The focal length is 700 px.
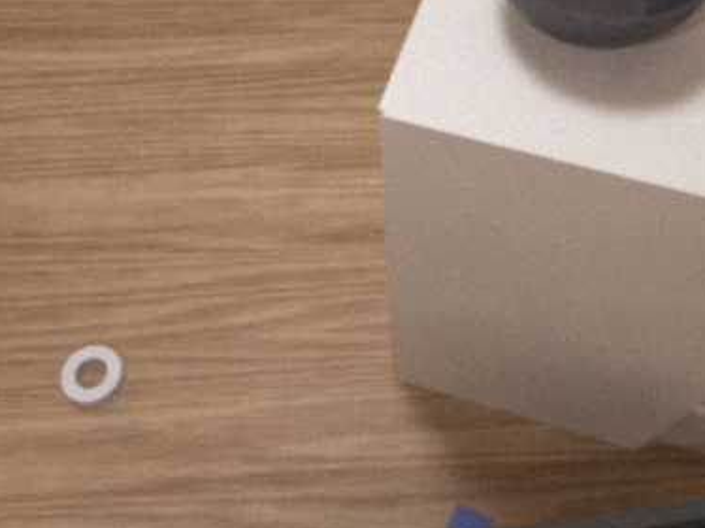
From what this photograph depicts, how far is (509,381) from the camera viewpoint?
0.600m

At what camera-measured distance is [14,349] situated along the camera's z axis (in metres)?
0.745

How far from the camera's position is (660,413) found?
55.0cm

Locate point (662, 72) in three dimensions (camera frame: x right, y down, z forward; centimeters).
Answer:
(15.2, -9.4, 33.4)

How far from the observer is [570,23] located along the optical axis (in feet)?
0.993

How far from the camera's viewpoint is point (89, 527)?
66.1 centimetres

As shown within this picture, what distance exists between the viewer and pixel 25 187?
83.3 centimetres

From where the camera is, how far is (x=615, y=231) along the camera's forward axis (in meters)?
0.349

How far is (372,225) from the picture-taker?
0.782 meters

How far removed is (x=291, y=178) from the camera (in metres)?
0.816
